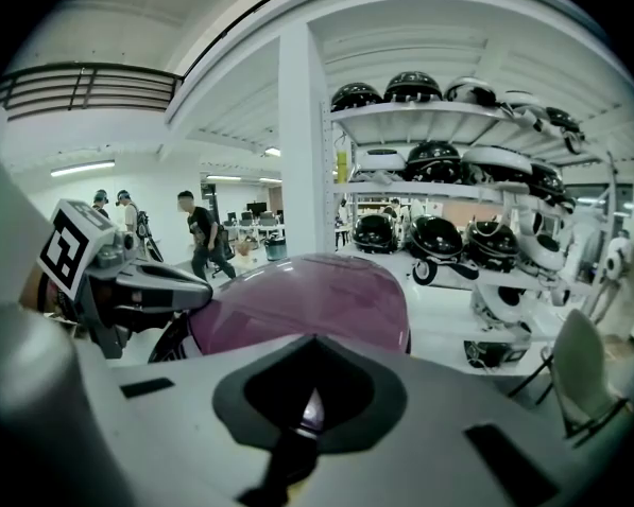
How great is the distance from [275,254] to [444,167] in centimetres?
159.3

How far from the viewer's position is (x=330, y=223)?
92.3cm

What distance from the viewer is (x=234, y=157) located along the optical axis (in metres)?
3.616

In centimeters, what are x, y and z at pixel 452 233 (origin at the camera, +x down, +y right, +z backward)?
(-11.0, 76.0, -73.4)

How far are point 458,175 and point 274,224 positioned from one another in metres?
4.892

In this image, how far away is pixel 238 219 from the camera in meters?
5.562

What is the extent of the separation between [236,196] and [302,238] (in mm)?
5668

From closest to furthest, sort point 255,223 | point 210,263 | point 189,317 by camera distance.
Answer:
point 189,317 < point 210,263 < point 255,223

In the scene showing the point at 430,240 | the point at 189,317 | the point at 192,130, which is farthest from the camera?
the point at 192,130

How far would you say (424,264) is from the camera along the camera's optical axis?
74.1cm

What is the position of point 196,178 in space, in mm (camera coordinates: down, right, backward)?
(-1789, -2870, -3103)

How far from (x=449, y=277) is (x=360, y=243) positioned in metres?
0.543

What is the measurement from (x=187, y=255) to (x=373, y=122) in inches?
167.23

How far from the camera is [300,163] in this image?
78.6 centimetres

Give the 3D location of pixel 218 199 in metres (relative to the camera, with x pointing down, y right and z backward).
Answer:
(-1.875, -3.455, -4.942)

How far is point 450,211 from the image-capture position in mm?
3878

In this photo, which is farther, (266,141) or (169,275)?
(266,141)

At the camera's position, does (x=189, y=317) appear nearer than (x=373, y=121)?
Yes

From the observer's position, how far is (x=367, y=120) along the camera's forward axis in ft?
2.406

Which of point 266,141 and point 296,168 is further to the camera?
point 266,141

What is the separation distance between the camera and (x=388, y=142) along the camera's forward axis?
3.528 ft

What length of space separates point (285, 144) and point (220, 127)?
2520mm

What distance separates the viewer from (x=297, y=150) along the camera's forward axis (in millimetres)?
766
